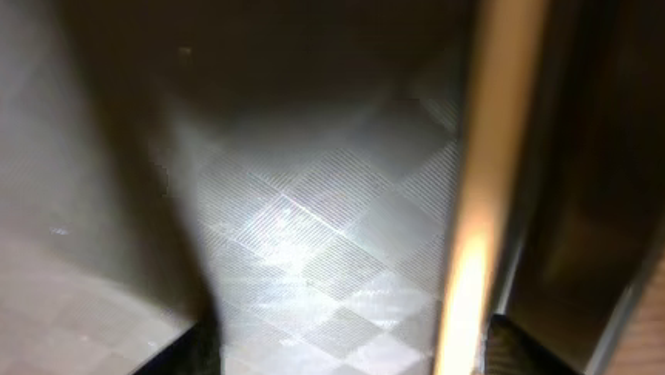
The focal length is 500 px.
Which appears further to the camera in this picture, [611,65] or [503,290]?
[503,290]

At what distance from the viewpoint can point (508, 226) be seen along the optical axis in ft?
0.293

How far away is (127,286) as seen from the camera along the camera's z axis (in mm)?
89

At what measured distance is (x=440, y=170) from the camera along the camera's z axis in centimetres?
8.0

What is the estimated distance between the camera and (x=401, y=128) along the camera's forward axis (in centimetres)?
7.5

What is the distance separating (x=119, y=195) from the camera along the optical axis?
0.256ft

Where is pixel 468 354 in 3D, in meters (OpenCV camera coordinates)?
(0.029, 0.036, 0.108)

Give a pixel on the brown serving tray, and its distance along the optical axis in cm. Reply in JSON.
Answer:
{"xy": [313, 241], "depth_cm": 8.6}

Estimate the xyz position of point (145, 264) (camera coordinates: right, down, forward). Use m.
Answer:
(-0.032, 0.013, 0.087)

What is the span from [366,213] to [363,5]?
3.4 cm

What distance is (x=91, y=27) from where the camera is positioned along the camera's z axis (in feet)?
0.207

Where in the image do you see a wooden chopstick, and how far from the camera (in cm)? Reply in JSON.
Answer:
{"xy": [485, 179], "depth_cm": 8.2}

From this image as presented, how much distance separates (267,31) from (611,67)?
0.169ft

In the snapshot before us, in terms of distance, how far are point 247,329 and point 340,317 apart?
0.060ft

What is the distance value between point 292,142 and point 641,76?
0.179ft

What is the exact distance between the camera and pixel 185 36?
2.55 inches

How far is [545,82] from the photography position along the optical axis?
75 mm
